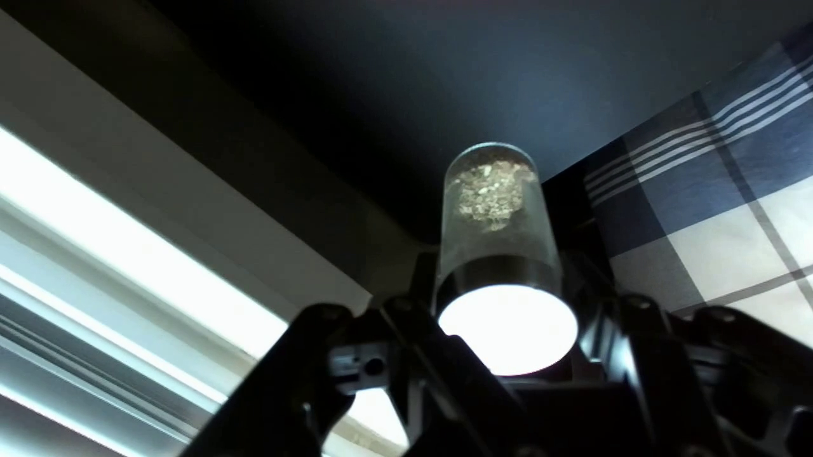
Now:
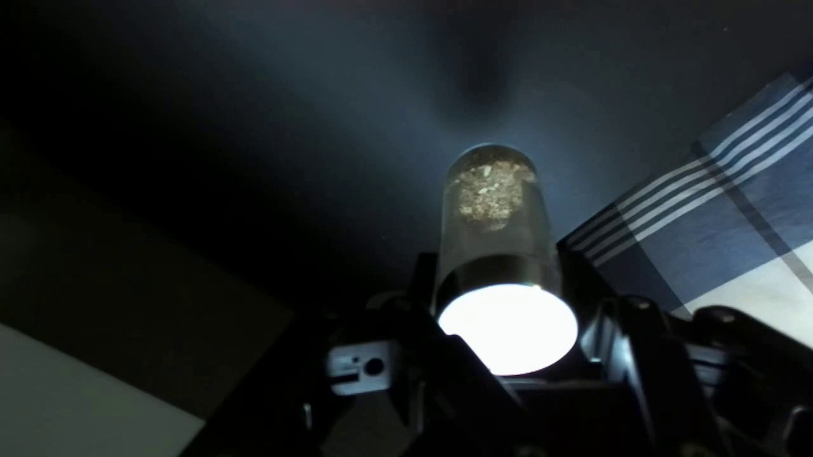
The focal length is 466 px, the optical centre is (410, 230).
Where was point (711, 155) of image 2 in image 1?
[713, 118]
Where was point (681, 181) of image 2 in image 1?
[683, 137]
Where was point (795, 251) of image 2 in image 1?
[759, 200]
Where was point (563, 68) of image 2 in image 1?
[589, 36]
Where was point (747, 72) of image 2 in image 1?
[724, 51]
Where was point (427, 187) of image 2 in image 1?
[478, 114]
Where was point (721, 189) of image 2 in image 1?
[714, 146]
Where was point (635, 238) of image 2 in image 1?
[638, 180]
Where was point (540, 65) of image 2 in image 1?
[572, 31]
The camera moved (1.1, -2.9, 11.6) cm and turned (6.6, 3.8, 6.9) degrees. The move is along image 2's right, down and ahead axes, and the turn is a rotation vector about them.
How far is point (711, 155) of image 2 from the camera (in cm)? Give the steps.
Same point in image 1: (713, 118)
Lens distortion: small
Corrected for the turn = (713, 118) rotated by (-6.6, -3.8, -6.9) degrees = (653, 145)
Disparity in x = 653 - 711 = -58 px
Pixels from centre = 653 - 410 = 243 px
Depth = (focal length * move right - pixels from centre * move ahead) / disparity = (466 * 1.1 - 243 * 11.6) / (-58) = (512.6 - 2818.8) / (-58) = -2306.2 / (-58) = 39.8 cm
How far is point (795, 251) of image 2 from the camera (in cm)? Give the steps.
Same point in image 1: (759, 200)
Lens distortion: small
Corrected for the turn = (759, 200) rotated by (-6.6, -3.8, -6.9) degrees = (709, 216)
Disparity in x = 709 - 795 = -86 px
Pixels from centre = 709 - 410 = 299 px
Depth = (focal length * move right - pixels from centre * move ahead) / disparity = (466 * 1.1 - 299 * 11.6) / (-86) = (512.6 - 3468.4) / (-86) = -2955.8 / (-86) = 34.4 cm
